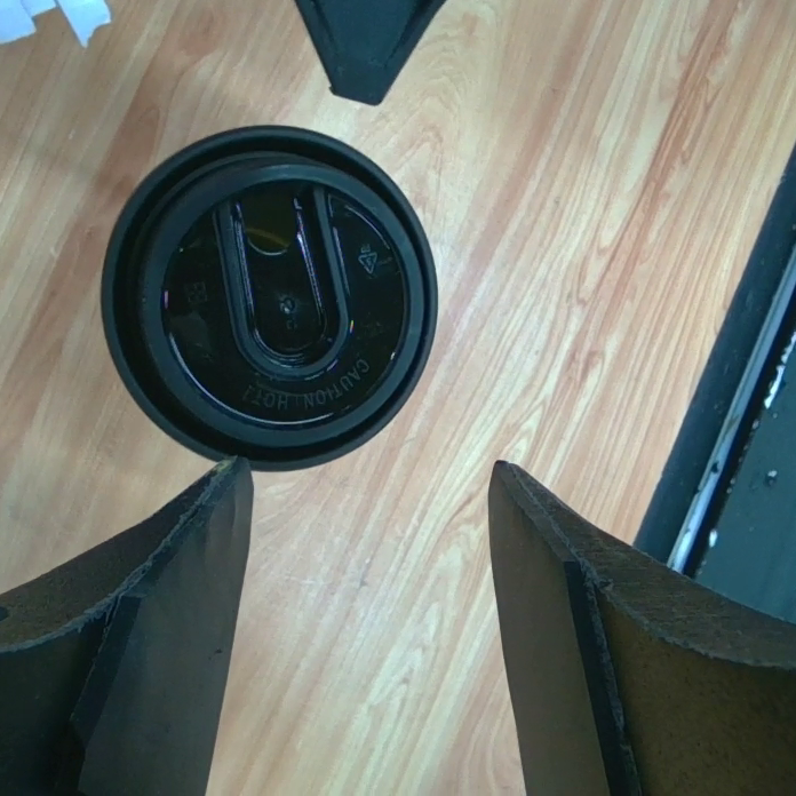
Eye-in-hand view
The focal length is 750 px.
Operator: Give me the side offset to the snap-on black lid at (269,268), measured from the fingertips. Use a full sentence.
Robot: For the fingers to line up with the snap-on black lid at (269,268), the hand should shift 2.5 cm to the left.
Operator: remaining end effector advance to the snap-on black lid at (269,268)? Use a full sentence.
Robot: Counting only the direction the gripper points, the snap-on black lid at (269,268) is ahead of the jaw tips by 5.6 cm.
